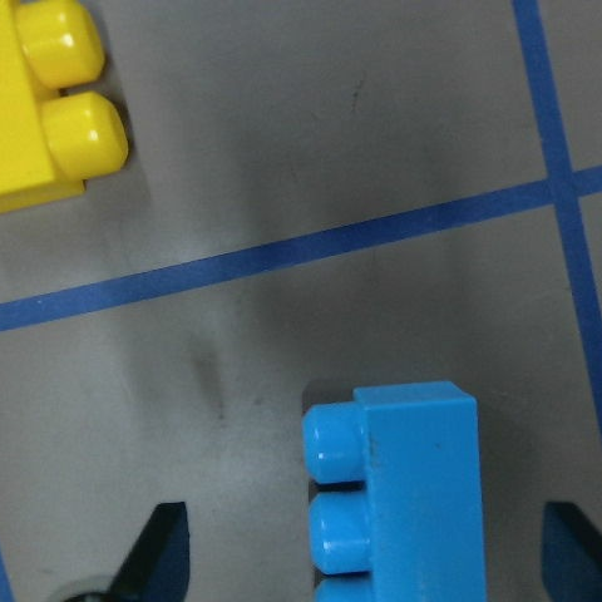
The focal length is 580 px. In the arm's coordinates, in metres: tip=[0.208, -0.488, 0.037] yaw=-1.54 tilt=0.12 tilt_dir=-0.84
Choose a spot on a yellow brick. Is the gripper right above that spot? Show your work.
Yellow brick: at (9, 108)
Where the gripper would land: (352, 471)
Gap right in the image ≈ -0.104 m
Gap up in the image ≈ 0.118 m
Image right, in the arm's axes = (cos(yaw), sin(yaw)) = (cos(-1.54), sin(-1.54)) = (0.031, -1.000)
Image up, in the arm's axes = (-sin(yaw), cos(yaw)) = (1.000, 0.031)
Move = gap right × image right + gap up × image up = -0.104 × (0.031, -1.000) + 0.118 × (1.000, 0.031) = (0.115, 0.108) m
Goal = tip + move = (0.208, -0.488) + (0.115, 0.108) = (0.323, -0.380) m
Distance to move = √(0.115² + 0.108²) = 0.158 m
Lined up (within 0.02 m)? 0.158 ≥ 0.02, so no
